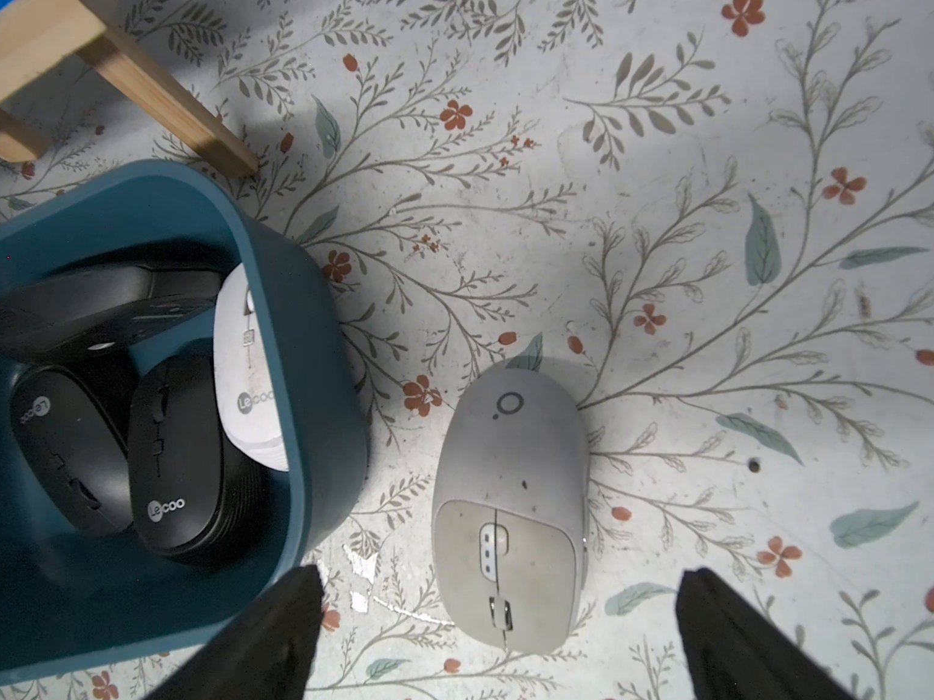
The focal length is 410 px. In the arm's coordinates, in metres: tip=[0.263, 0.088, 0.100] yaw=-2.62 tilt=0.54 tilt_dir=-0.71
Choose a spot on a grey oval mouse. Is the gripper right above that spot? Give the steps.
Grey oval mouse: at (513, 503)
Going straight down, the gripper lands at: (537, 515)
Gap right in the picture ≈ -0.008 m
Gap up in the picture ≈ 0.004 m
Picture right, in the arm's axes = (cos(yaw), sin(yaw)) = (cos(-2.62), sin(-2.62)) = (-0.867, -0.498)
Picture up, in the arm's axes = (-sin(yaw), cos(yaw)) = (0.498, -0.867)
Move = gap right * picture right + gap up * picture up = -0.008 * (-0.867, -0.498) + 0.004 * (0.498, -0.867) = (0.009, 0.001) m
Goal = tip + move = (0.263, 0.088) + (0.009, 0.001) = (0.272, 0.089) m
Distance to move = sqrt(0.009^2 + 0.001^2) = 0.009 m
Lined up (within 0.02 m)? 0.009 < 0.02, so yes
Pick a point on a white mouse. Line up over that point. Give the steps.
White mouse: at (247, 378)
Going straight down, the gripper lands at: (537, 515)
Gap right in the picture ≈ -0.127 m
Gap up in the picture ≈ 0.045 m
Picture right, in the arm's axes = (cos(yaw), sin(yaw)) = (cos(-2.62), sin(-2.62)) = (-0.867, -0.498)
Picture up, in the arm's axes = (-sin(yaw), cos(yaw)) = (0.498, -0.867)
Move = gap right * picture right + gap up * picture up = -0.127 * (-0.867, -0.498) + 0.045 * (0.498, -0.867) = (0.133, 0.024) m
Goal = tip + move = (0.263, 0.088) + (0.133, 0.024) = (0.396, 0.112) m
Distance to move = sqrt(0.133^2 + 0.024^2) = 0.135 m
Already lined up (within 0.02 m)? 0.135 >= 0.02, so no
